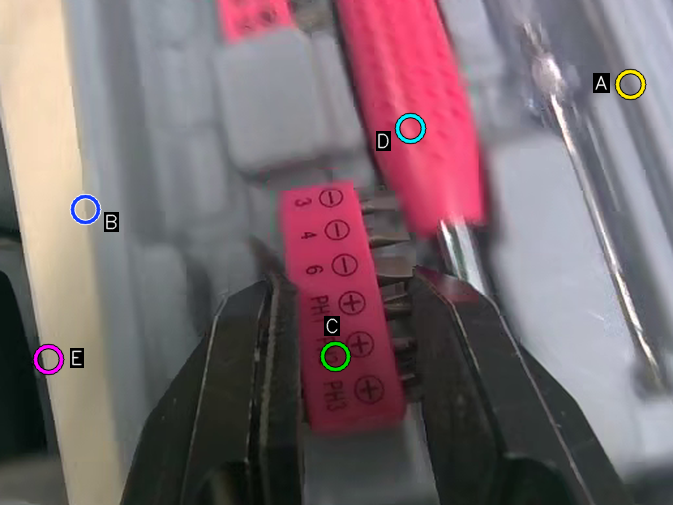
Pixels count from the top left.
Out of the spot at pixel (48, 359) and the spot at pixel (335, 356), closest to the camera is the spot at pixel (335, 356).
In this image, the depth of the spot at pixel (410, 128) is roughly 104 mm.
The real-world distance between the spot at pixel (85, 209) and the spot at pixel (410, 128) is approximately 79 mm.
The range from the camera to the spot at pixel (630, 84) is 103 mm.
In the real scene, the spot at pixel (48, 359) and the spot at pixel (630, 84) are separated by 139 mm, point to point.
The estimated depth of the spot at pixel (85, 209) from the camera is 120 mm.
